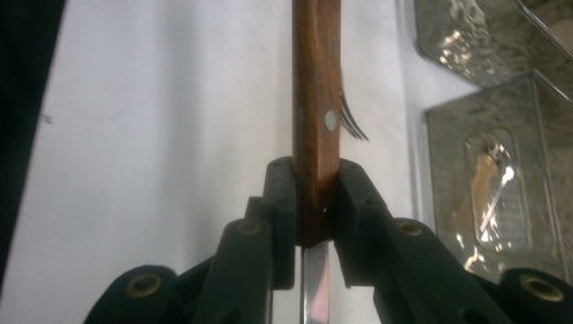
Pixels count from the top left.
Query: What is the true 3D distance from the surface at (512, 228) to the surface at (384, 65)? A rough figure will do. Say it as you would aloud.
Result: one hundred forty-two millimetres
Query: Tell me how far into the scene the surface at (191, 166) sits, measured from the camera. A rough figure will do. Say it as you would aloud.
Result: one hundred thirty-one millimetres
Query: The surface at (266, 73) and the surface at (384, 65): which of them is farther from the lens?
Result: the surface at (384, 65)
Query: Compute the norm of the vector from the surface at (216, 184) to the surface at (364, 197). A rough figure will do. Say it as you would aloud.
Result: eighty-one millimetres
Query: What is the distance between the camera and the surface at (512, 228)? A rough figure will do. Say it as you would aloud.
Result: one hundred eighty-four millimetres
